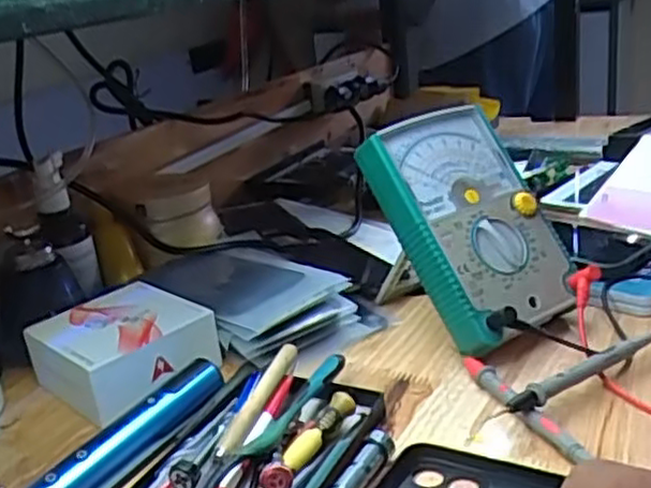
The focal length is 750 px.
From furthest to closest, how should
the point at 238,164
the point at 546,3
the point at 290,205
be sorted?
the point at 546,3
the point at 238,164
the point at 290,205

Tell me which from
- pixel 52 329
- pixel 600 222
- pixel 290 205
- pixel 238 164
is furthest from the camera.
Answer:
pixel 238 164

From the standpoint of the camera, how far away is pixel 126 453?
1.408ft

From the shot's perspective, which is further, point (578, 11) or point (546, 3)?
point (578, 11)

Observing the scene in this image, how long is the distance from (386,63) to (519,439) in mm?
793

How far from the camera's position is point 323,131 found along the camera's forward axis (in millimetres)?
1042

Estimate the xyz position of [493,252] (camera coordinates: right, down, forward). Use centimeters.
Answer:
(11.5, 0.6, 51.8)

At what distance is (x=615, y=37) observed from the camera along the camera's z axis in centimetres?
229.4

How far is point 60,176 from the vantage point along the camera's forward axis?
2.061ft

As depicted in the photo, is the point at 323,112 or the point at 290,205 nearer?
the point at 290,205

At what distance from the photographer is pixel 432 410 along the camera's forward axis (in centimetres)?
47.0

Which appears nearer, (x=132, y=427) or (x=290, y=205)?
(x=132, y=427)

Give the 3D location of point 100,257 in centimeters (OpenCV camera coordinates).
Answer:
(-20.0, 1.2, 65.9)

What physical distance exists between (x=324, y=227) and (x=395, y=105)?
19.46 inches

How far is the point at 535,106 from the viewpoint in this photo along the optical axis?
7.339 ft

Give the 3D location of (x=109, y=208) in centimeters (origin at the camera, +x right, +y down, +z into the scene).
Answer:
(-19.3, -3.2, 66.4)

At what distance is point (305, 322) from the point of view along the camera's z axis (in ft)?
1.74

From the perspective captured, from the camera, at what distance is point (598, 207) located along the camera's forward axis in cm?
67.3

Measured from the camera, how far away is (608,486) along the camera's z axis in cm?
17.6

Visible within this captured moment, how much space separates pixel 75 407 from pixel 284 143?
591mm

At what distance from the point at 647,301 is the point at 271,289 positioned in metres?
0.27

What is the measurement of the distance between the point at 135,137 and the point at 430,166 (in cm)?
35.1

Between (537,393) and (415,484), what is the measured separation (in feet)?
0.31
